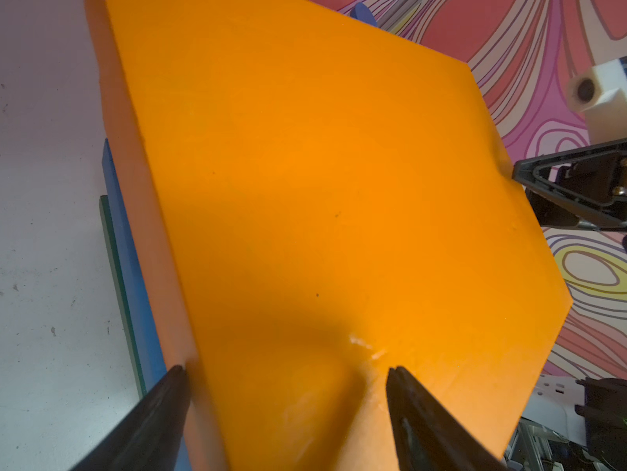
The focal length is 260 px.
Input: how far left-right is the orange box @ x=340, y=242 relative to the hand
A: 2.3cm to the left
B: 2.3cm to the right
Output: B
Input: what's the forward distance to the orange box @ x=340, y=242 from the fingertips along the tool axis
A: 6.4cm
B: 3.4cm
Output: B
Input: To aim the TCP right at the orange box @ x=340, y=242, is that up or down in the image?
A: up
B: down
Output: A
